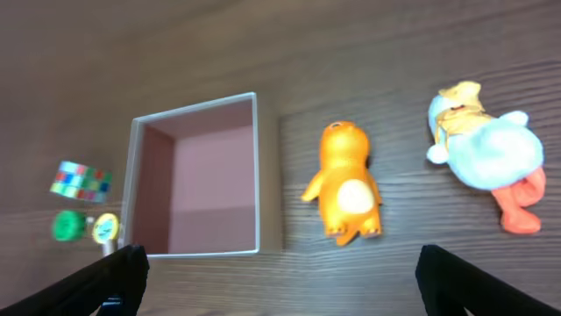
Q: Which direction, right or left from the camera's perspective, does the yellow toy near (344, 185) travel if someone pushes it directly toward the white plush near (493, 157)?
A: right
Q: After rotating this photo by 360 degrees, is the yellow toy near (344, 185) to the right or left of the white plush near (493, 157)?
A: left
